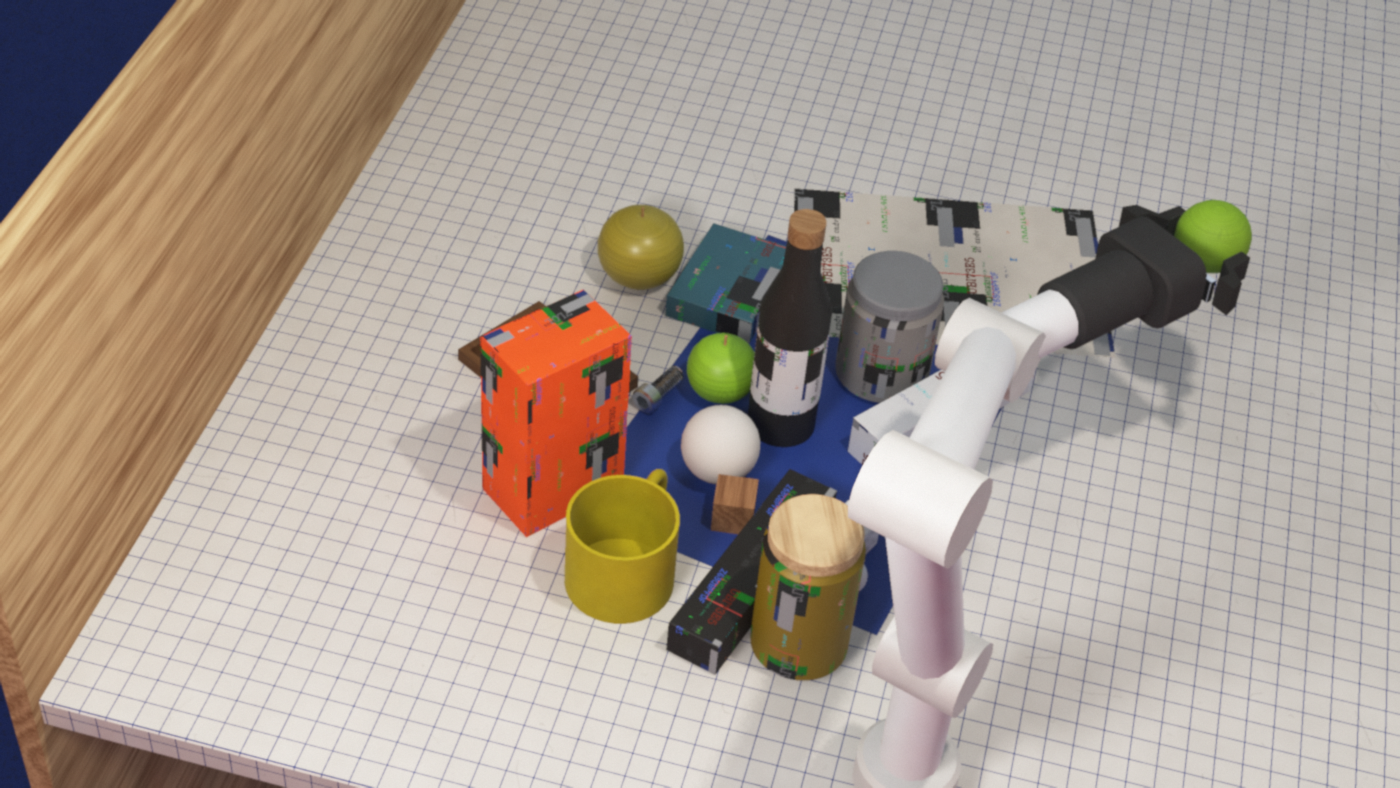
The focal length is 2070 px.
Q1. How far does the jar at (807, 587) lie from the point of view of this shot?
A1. 1.53 m or so.

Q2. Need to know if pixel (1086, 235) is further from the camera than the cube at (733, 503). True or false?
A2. true

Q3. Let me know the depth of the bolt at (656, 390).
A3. 1.80 m or so.

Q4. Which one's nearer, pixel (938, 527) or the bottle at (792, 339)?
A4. Closer: pixel (938, 527)

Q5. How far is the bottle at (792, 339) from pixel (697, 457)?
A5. It's about 0.13 m.

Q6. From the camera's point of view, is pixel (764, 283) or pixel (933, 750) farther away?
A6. Pixel (764, 283), by depth.

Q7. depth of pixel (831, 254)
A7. About 1.97 m from the camera.

